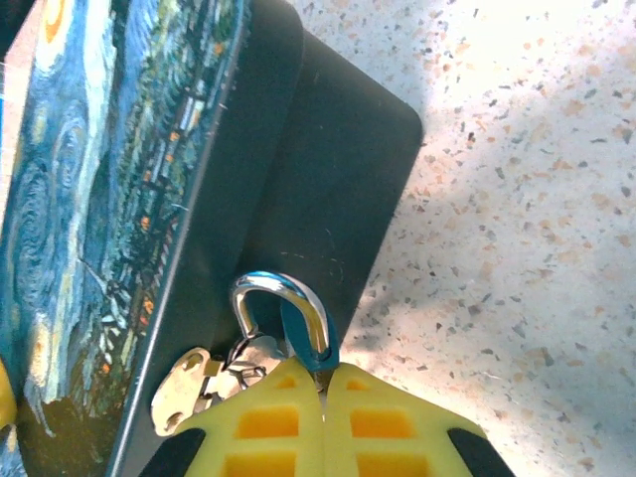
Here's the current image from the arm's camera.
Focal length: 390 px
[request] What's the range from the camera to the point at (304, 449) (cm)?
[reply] 5.9
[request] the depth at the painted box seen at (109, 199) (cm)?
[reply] 9.3
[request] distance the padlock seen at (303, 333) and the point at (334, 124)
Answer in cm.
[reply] 5.1
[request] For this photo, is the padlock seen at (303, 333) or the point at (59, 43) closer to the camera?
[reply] padlock seen at (303, 333)
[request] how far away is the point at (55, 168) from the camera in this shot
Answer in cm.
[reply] 11.9
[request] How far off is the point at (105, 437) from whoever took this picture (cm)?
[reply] 8.7
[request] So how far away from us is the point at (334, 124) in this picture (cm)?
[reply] 9.3
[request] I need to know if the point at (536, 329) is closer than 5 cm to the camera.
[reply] No.
